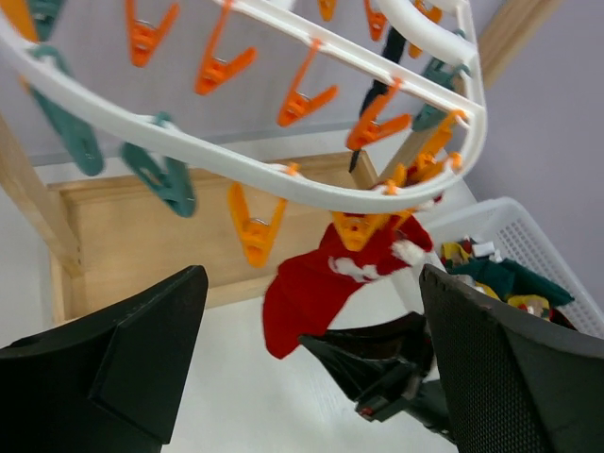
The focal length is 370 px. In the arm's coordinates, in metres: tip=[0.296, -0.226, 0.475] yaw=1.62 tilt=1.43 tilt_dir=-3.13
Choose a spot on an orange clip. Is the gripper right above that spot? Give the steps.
Orange clip: at (296, 108)
Where the gripper would land: (226, 403)
Error right in the image ≈ 0.003 m
Error up in the image ≈ 0.167 m
Image right, in the arm's axes = (cos(yaw), sin(yaw)) = (cos(1.62), sin(1.62)) = (-0.049, 0.999)
Image up, in the arm's axes = (-sin(yaw), cos(yaw)) = (-0.999, -0.049)
Move = error right · image right + error up · image up = 0.003 · (-0.049, 0.999) + 0.167 · (-0.999, -0.049) = (-0.167, -0.005) m
Target = tip + move = (0.296, -0.226) + (-0.167, -0.005) = (0.129, -0.231) m
Distance to move = √((-0.167)² + (-0.005)²) = 0.167 m
Lined up (within 0.02 m)? 0.167 ≥ 0.02, so no
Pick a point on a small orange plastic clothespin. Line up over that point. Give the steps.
Small orange plastic clothespin: at (368, 131)
Where the gripper would land: (226, 403)
Error right in the image ≈ 0.060 m
Error up in the image ≈ 0.151 m
Image right, in the arm's axes = (cos(yaw), sin(yaw)) = (cos(1.62), sin(1.62)) = (-0.049, 0.999)
Image up, in the arm's axes = (-sin(yaw), cos(yaw)) = (-0.999, -0.049)
Move = error right · image right + error up · image up = 0.060 · (-0.049, 0.999) + 0.151 · (-0.999, -0.049) = (-0.154, 0.053) m
Target = tip + move = (0.296, -0.226) + (-0.154, 0.053) = (0.142, -0.173) m
Distance to move = √((-0.154)² + 0.053²) = 0.163 m
Lined up to begin with (within 0.02 m)? 0.163 ≥ 0.02, so no
